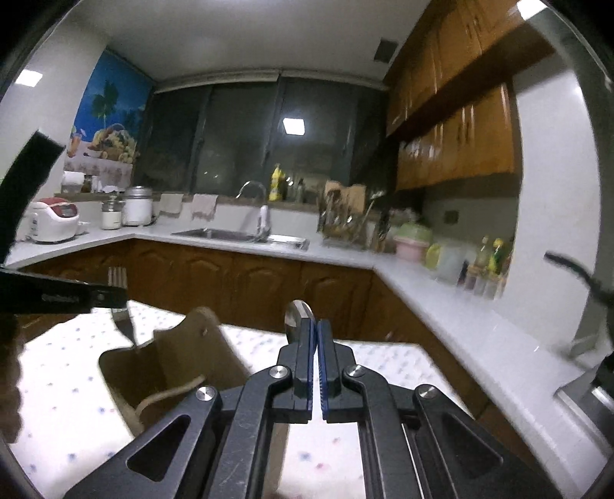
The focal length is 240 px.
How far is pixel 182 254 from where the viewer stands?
1.165 m

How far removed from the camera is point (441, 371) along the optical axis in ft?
1.437

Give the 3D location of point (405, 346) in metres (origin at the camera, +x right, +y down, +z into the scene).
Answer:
(0.207, 0.184, 0.476)

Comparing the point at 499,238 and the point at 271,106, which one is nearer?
the point at 499,238

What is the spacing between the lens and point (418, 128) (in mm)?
1245

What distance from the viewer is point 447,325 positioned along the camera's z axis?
0.482m

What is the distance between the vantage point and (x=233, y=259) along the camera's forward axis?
1.171 meters

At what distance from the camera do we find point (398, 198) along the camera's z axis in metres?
1.787

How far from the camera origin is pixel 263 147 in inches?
68.69

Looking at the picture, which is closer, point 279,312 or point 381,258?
point 279,312

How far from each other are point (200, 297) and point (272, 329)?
0.442 meters

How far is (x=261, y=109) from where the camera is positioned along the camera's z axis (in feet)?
5.540

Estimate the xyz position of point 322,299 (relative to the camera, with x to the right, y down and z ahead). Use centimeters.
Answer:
(5.5, 18.3, 120.8)

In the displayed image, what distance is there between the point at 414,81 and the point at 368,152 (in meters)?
0.778

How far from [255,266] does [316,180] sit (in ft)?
3.064

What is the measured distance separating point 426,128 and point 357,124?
2.265 ft
